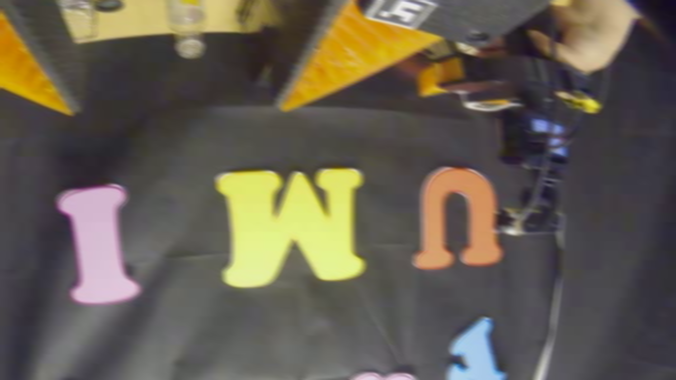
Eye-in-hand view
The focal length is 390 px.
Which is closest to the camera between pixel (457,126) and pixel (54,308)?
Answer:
pixel (54,308)
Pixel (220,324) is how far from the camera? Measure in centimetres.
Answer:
79.7
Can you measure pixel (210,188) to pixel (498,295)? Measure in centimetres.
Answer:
90.6
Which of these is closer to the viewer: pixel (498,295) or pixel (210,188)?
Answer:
pixel (210,188)
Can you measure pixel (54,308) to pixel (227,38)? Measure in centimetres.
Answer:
85.2
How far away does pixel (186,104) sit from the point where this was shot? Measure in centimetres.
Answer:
79.7
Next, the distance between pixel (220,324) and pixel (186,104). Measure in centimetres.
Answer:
59.0
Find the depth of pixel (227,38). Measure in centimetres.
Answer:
84.5
